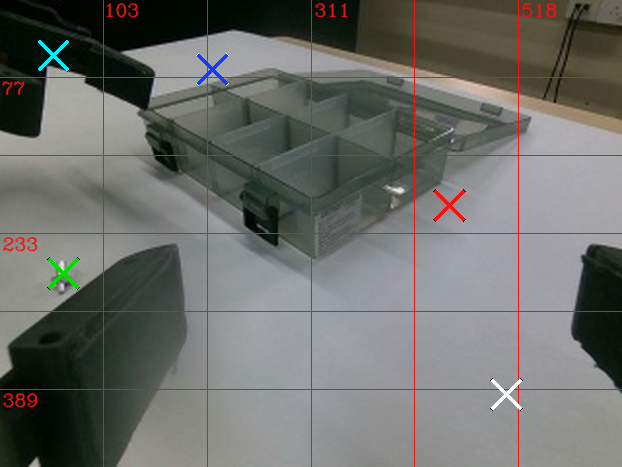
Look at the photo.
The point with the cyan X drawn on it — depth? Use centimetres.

23.5 centimetres

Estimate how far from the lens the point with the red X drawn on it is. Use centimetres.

27.2 centimetres

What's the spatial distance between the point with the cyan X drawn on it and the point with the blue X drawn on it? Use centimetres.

31.2 centimetres

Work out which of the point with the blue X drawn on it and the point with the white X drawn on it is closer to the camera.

the point with the white X drawn on it

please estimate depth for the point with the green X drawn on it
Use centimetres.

22.6 centimetres

